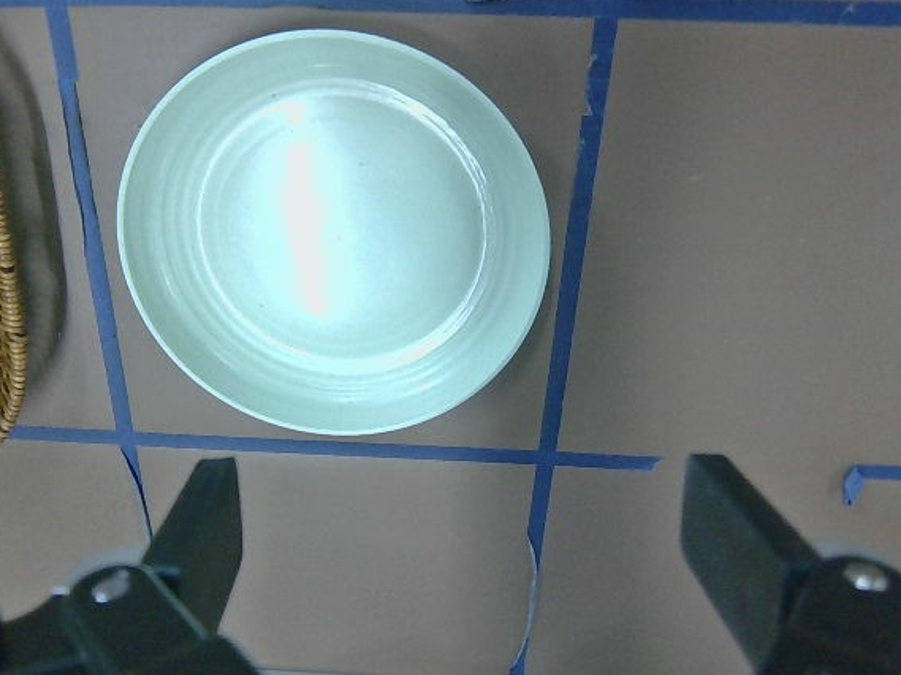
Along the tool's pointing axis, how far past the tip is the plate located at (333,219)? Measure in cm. about 20.2 cm
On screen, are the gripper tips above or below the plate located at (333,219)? below
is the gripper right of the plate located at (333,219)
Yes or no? yes
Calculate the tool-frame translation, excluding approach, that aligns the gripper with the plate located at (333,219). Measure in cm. left: 5.1 cm, up: 3.2 cm
